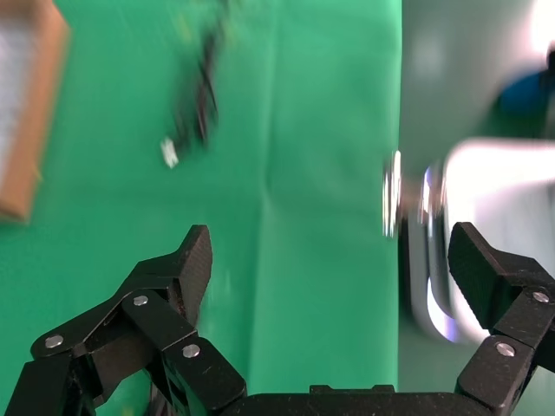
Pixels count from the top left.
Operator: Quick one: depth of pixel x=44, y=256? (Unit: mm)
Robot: 394 millimetres
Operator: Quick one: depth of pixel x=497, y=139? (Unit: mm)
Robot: 469 millimetres
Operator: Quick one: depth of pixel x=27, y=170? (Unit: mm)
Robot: 408 millimetres
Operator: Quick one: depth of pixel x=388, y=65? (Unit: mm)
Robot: 470 millimetres
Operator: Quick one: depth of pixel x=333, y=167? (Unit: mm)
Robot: 431 millimetres
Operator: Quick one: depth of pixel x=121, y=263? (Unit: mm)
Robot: 395 millimetres
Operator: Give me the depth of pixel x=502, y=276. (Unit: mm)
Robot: 111 millimetres
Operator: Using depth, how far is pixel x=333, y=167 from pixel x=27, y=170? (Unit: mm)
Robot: 321 millimetres
